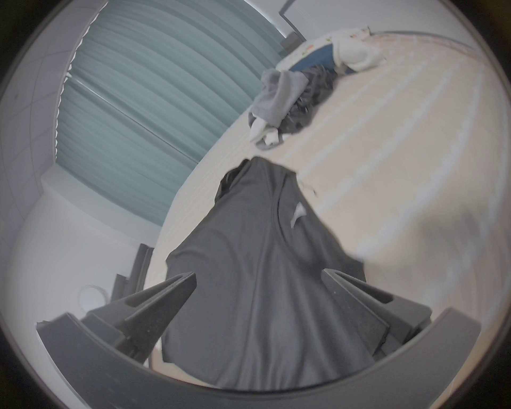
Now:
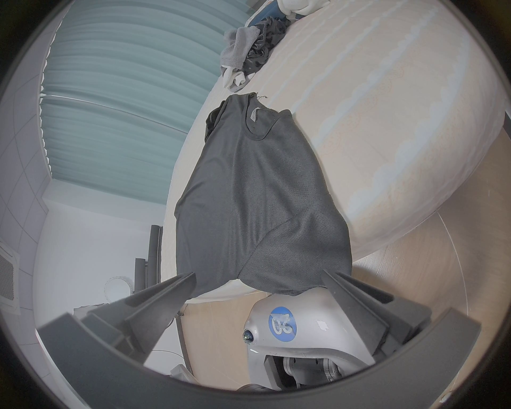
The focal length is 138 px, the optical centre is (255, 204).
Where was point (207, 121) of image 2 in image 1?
[223, 181]
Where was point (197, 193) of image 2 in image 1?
[197, 265]
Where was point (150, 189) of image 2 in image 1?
[148, 207]
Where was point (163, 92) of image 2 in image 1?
[182, 116]
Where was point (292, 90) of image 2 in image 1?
[360, 206]
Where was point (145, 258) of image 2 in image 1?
[127, 276]
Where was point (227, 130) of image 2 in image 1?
[247, 206]
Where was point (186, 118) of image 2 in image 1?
[199, 147]
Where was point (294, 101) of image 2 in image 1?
[364, 233]
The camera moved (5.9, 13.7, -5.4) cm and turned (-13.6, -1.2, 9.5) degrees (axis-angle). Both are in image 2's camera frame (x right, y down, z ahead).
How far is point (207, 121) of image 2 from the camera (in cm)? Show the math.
In image 1: (223, 181)
Lens distortion: too large to triangulate
Depth by eye ≈ 37.9 cm
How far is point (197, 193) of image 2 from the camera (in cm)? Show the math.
In image 1: (197, 265)
Lens distortion: too large to triangulate
Depth by eye ≈ 41.7 cm
